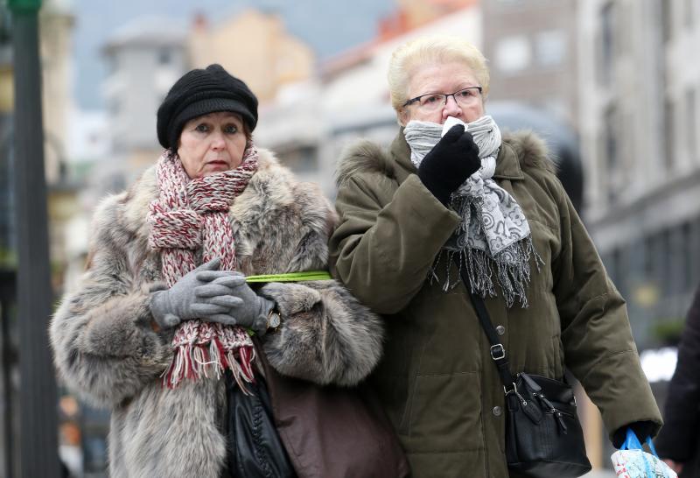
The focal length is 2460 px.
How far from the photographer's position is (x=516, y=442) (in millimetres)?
7656

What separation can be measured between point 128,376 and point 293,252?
694 mm

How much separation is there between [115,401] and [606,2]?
69.5 m

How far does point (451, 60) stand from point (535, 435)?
1.25 metres

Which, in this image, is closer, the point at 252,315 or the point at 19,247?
the point at 252,315

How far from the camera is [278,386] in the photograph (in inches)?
299

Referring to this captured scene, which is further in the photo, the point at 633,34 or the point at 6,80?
the point at 633,34

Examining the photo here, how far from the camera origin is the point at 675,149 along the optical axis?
60344 mm

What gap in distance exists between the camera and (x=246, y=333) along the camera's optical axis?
24.9 feet

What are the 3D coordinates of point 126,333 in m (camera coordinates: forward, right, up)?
(7.55, -0.69, -0.29)

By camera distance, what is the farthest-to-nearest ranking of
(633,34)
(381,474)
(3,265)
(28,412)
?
(633,34)
(3,265)
(28,412)
(381,474)

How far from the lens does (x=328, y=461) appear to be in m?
7.33

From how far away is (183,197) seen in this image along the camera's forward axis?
25.8ft

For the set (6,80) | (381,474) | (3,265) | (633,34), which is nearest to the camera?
(381,474)

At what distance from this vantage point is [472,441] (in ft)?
24.7

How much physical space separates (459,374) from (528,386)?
0.78 ft

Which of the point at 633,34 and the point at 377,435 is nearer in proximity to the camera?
the point at 377,435

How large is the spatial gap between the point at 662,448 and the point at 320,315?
3.14m

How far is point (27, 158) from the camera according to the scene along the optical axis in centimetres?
1275

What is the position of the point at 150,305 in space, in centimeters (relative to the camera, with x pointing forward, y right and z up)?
(759, -61, -21)

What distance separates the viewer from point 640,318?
62312 millimetres

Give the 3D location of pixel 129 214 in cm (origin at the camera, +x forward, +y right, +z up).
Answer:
(797, -71, 8)

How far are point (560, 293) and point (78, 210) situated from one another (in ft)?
159
